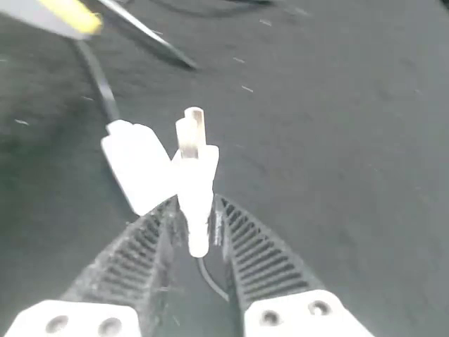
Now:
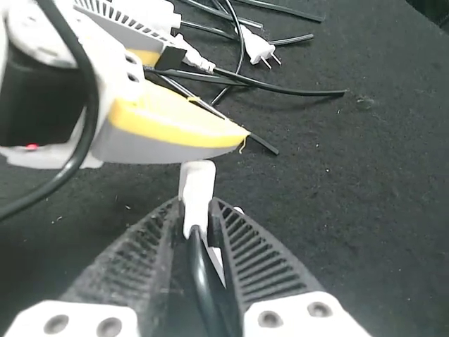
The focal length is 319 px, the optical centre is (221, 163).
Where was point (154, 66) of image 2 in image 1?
out of view
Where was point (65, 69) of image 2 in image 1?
out of view
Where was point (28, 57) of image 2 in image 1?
out of view
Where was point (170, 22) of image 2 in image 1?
out of view
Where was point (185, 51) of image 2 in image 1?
out of view
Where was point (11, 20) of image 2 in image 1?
out of view
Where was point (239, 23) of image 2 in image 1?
out of view
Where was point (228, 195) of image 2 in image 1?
[138, 110]
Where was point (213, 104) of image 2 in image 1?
[121, 4]
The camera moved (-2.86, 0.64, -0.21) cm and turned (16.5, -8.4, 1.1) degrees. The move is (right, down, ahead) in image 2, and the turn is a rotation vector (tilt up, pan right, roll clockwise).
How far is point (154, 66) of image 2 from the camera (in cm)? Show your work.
Same point in image 1: out of view, so can't triangulate
Depth by eye ≈ 16.1 cm
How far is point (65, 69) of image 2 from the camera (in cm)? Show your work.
Same point in image 1: out of view, so can't triangulate
Depth by eye ≈ 8.8 cm
